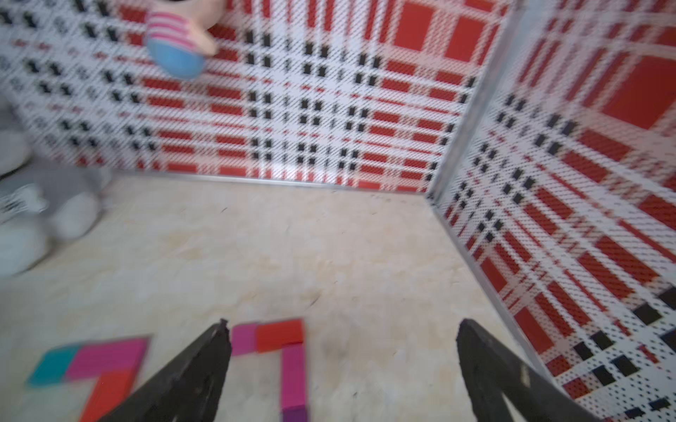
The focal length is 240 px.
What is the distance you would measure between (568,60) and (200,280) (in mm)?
695

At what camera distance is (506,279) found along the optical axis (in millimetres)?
497

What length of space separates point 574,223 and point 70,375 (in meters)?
0.69

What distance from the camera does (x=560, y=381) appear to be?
0.39 metres

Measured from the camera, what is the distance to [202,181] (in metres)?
0.57

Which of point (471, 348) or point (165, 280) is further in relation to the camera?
point (165, 280)

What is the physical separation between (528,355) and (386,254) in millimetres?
272

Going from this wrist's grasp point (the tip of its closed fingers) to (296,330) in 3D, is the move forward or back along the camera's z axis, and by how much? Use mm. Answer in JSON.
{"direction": "forward", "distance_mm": 231}

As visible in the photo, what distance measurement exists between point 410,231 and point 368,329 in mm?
261

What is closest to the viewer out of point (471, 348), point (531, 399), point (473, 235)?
point (531, 399)

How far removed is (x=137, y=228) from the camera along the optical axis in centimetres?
42.5

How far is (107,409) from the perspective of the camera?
23.3 cm

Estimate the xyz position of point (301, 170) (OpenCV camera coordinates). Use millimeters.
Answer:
(-99, -94, 626)

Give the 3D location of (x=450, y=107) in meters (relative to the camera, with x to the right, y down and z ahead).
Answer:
(0.273, -0.230, 0.578)

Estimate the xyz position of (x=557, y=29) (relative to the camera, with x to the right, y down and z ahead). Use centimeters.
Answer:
(38.8, -29.7, 41.9)

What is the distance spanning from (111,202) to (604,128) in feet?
2.80

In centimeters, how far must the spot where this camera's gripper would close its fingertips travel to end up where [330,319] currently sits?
28.3

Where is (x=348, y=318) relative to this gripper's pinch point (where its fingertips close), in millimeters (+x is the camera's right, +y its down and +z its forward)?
(14, 107, 268)

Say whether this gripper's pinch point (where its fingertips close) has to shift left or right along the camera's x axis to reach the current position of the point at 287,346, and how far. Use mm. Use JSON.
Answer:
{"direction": "left", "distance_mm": 68}

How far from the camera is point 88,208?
16.12 inches

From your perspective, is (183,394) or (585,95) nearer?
(183,394)

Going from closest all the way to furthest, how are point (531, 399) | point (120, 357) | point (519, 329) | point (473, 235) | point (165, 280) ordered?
point (531, 399), point (120, 357), point (165, 280), point (519, 329), point (473, 235)

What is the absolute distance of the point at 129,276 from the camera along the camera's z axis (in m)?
0.36

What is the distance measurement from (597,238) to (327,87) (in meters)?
0.53

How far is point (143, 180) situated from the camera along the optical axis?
529mm

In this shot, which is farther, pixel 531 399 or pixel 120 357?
pixel 120 357

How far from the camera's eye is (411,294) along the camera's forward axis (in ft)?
1.37
